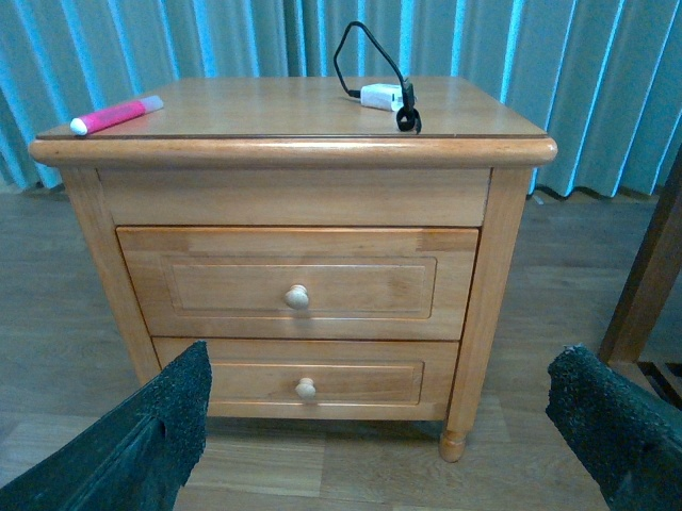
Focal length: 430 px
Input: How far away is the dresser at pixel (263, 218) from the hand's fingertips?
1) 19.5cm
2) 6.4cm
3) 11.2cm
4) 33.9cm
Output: 4
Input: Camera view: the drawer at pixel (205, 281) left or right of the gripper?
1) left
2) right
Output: 1
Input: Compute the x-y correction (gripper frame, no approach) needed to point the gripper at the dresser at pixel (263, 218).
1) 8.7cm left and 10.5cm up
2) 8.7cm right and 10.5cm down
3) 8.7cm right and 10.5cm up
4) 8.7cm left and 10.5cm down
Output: 4
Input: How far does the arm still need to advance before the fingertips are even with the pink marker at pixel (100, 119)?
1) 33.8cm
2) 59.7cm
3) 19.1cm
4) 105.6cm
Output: 1
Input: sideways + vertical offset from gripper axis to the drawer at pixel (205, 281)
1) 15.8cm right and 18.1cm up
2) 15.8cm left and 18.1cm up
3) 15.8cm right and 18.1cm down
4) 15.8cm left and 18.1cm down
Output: 4
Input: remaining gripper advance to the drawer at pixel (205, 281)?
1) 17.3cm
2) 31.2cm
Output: 2
